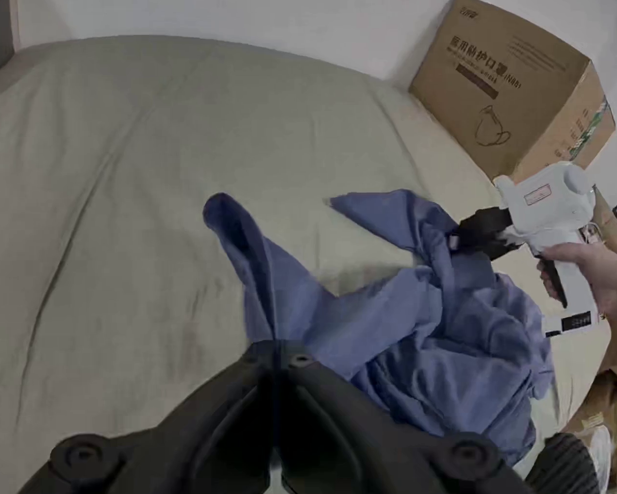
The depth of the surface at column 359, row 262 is 12.3 in.
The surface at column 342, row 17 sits 28.1 in from the camera.
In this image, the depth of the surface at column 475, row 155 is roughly 29.6 in.
